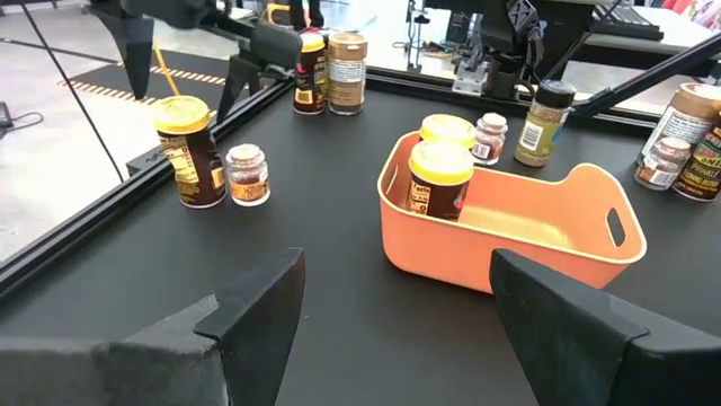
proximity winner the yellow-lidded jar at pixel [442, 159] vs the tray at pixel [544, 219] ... the yellow-lidded jar
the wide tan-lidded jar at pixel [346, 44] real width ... 0.05 meters
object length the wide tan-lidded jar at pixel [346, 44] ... 0.12 meters
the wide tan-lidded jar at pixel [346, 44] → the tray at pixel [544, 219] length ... 0.35 meters
